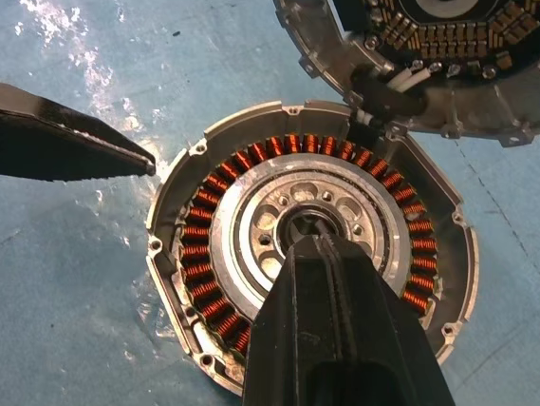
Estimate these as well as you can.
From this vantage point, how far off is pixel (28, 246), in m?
about 0.134 metres
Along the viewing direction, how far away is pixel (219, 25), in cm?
about 19.1 centimetres
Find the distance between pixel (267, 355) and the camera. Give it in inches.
about 2.4 inches
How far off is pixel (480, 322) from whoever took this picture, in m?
about 0.133 metres
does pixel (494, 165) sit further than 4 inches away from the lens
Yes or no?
yes
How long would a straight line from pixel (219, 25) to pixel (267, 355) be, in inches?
about 6.9 inches
